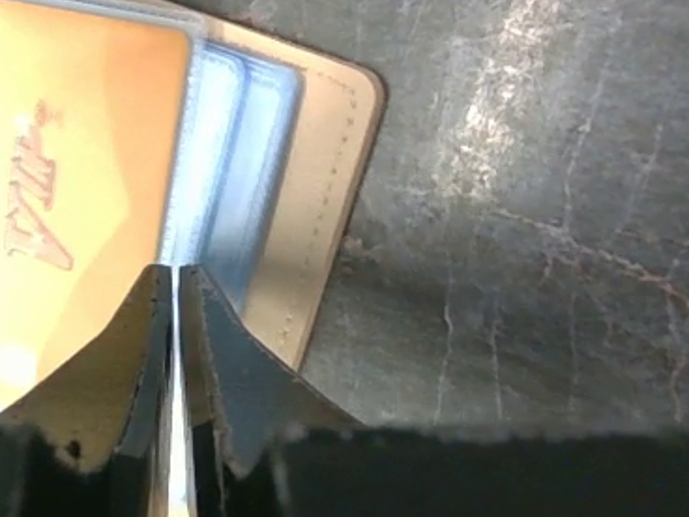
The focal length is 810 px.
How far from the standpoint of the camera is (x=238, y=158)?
145 millimetres

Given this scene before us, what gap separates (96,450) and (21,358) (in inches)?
4.25

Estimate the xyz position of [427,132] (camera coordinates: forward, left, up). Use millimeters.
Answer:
(132, -13, 20)

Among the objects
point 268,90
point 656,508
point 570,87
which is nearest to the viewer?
point 656,508

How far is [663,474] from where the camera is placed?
0.119 feet

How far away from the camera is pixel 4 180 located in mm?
153

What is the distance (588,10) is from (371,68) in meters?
0.03

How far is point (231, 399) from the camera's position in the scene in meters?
0.09

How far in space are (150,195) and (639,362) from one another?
0.08 m

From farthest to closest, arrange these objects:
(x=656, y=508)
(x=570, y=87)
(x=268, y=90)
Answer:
(x=268, y=90) → (x=570, y=87) → (x=656, y=508)

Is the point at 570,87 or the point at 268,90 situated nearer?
the point at 570,87

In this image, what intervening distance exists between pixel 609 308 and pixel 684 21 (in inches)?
1.59

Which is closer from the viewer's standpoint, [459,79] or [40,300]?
[459,79]

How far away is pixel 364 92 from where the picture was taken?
0.14 m

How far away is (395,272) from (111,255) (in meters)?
0.06

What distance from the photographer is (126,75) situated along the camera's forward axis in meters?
0.14

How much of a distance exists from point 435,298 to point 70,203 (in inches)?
2.79

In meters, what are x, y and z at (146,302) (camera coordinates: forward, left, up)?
(0.118, 0.029, -0.007)

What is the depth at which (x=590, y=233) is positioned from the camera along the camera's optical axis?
0.12 m

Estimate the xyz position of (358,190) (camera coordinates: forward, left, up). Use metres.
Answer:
(0.140, -0.002, 0.012)

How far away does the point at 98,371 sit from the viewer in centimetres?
9.1

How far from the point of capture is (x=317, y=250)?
5.75 inches
